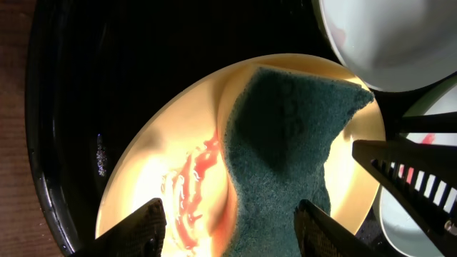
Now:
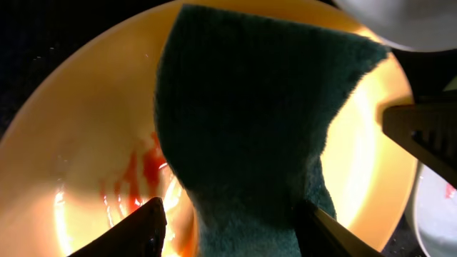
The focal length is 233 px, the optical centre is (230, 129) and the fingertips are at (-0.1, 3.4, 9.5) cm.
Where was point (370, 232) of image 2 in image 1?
[349, 219]
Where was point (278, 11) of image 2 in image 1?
[306, 67]
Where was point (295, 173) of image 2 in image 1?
[310, 173]
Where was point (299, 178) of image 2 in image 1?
[312, 177]
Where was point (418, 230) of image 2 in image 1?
[382, 221]
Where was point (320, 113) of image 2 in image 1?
[329, 135]
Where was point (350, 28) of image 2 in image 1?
[348, 77]
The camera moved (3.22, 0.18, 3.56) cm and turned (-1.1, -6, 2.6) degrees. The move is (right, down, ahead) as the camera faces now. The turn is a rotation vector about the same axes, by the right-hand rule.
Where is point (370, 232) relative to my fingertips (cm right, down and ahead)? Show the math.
Match in image 1: (349, 219)
Lens distortion: small
With the camera's turn undone = (349, 219) rotated by (1.1, 6, -2.6) degrees = (385, 213)
Parallax in y = 213 - 232 = -19 px
Pixels from centre = 213 - 129 = 84 px
Depth = (focal length * move down - pixels from centre * move ahead) / parallax = (233 * 0.18 - 84 * 3.56) / (-19) = (41.94 - 299.04) / (-19) = -257.1 / (-19) = 13.5 cm
Right of the camera: about 8.2 cm
Down from the camera: about 6.1 cm
From the fingertips = (right, down, depth) - fingertips = (8.2, 6.1, 13.5) - (-0.1, 3.4, 9.5) = (8.3, 2.7, 4.0) cm
Between the fingers? no
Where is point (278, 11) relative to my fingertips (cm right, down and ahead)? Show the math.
Match in image 1: (306, 67)
Lens distortion: small
With the camera's turn undone = (306, 67) rotated by (1.1, 6, -2.6) degrees = (331, 55)
Parallax in x = 331 - 278 = 53 px
Pixels from centre = 331 - 230 = 101 px
Depth = (focal length * move right - pixels from centre * move ahead) / parallax = (233 * 3.22 - 101 * 3.56) / 53 = (750.26 - 359.56) / 53 = 390.7 / 53 = 7.4 cm
Right of the camera = (x - centre x) * depth / focal length = (278 - 230) * 7.4 / 233 = 1.5 cm
Down from the camera = (y - centre y) * depth / focal length = (11 - 129) * 7.4 / 233 = -3.7 cm
From the fingertips = (right, down, depth) - fingertips = (1.5, -3.7, 7.4) - (-0.1, 3.4, 9.5) = (1.6, -7.1, -2.1) cm
Between the fingers? no
